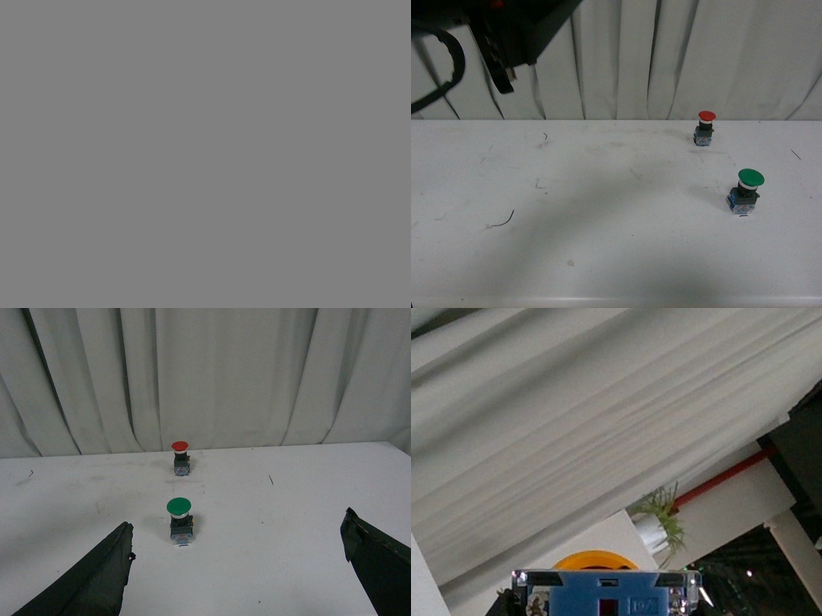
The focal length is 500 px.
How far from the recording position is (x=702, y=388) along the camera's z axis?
146.0 centimetres

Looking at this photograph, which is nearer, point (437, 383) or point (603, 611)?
point (603, 611)

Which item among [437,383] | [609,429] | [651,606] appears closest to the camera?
[651,606]

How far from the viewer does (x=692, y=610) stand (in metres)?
0.09

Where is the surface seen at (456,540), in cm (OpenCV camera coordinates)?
(-49.2, 23.9, 145.9)

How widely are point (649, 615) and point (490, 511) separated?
4.507 feet

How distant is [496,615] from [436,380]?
732 mm

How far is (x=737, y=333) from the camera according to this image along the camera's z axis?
1215mm

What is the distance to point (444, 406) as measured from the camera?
0.84m

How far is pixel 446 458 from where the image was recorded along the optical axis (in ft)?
3.26

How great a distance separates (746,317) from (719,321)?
0.15 m

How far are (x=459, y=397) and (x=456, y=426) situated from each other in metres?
0.13

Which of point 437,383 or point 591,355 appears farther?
point 591,355

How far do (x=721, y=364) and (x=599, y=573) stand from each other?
1336mm

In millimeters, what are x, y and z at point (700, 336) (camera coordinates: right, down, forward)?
(175, -269, 1105)

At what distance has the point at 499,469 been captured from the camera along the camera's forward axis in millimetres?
1154

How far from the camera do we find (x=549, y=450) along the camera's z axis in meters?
1.22

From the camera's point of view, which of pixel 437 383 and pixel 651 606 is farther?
pixel 437 383

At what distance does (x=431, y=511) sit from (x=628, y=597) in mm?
1162

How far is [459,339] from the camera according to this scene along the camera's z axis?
669 millimetres

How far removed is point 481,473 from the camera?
1.12m

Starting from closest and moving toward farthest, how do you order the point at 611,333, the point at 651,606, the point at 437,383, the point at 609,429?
the point at 651,606 < the point at 437,383 < the point at 611,333 < the point at 609,429

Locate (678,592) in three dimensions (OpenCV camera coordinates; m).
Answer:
(0.011, 0.023, 0.086)
